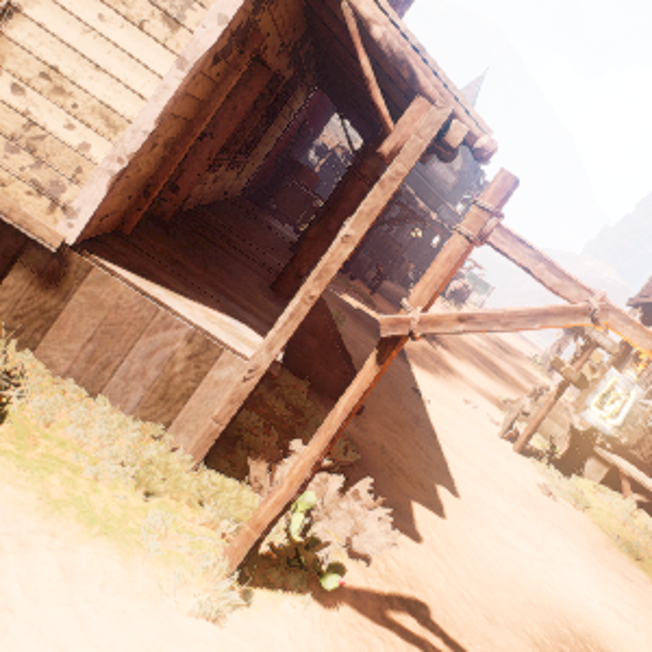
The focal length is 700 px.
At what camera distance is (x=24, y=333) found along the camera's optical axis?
19.8ft

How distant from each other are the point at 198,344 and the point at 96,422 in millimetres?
948

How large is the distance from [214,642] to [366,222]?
309 centimetres

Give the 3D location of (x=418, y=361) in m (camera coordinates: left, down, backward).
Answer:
(-2.39, 0.84, -17.40)

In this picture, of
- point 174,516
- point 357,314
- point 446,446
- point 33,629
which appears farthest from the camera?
point 357,314

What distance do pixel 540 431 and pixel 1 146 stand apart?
1597 cm

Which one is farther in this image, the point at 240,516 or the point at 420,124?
the point at 240,516

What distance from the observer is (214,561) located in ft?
16.5

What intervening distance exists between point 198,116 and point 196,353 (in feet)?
7.64

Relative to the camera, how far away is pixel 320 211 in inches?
497

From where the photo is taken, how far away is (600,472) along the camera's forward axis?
16058 millimetres

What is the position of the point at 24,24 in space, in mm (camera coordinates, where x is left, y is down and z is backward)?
(2253, -2321, -5495)

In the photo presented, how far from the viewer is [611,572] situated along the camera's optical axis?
37.1 feet

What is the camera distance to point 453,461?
11.3 metres

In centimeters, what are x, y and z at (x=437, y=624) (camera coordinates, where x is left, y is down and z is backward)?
(-103, 260, -632)

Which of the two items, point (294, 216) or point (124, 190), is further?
point (294, 216)

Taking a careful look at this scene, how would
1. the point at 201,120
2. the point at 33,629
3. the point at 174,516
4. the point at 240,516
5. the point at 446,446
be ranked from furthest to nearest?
1. the point at 446,446
2. the point at 201,120
3. the point at 240,516
4. the point at 174,516
5. the point at 33,629

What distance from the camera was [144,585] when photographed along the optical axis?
4.60 metres

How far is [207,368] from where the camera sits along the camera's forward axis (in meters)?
6.07

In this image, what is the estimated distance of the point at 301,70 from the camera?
1121 cm

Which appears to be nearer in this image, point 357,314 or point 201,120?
point 201,120

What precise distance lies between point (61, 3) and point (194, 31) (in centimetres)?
99

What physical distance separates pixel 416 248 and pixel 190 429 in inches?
1492
